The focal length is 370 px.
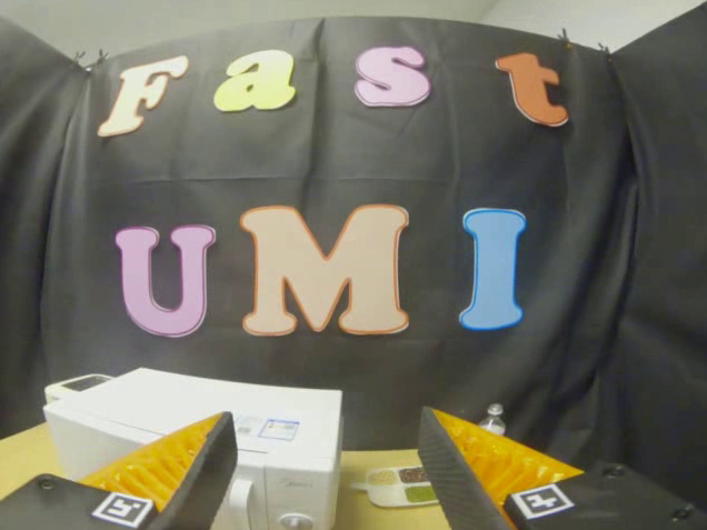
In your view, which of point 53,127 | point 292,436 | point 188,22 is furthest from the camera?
point 188,22

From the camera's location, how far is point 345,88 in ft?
2.47

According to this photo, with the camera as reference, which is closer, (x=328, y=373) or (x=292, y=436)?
(x=292, y=436)

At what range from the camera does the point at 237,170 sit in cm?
74.9

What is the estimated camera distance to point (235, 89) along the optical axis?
75.7cm

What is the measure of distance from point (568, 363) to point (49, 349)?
1407 millimetres

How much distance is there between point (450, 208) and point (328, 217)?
0.876 feet

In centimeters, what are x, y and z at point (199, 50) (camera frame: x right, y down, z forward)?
(-42.2, -70.1, 76.0)

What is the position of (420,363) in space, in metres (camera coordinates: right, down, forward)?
(0.150, 0.245, 0.740)

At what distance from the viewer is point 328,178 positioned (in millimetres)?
744

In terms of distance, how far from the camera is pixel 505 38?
752mm

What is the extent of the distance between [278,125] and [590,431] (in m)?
1.25

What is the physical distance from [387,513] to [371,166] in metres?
0.80

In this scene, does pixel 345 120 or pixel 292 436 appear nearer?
pixel 292 436

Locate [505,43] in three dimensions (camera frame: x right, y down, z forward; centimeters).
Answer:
(45.2, -71.3, 75.1)

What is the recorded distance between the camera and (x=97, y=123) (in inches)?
29.18

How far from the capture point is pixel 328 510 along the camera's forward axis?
322 millimetres

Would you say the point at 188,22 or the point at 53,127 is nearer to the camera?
the point at 53,127

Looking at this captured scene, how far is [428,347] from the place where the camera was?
74.0 cm

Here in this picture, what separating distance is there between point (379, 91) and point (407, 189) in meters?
0.29

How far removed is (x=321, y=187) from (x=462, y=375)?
56.9cm

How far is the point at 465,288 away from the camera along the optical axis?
74.4cm

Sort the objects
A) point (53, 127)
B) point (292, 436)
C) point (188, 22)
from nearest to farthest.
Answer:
point (292, 436) < point (53, 127) < point (188, 22)
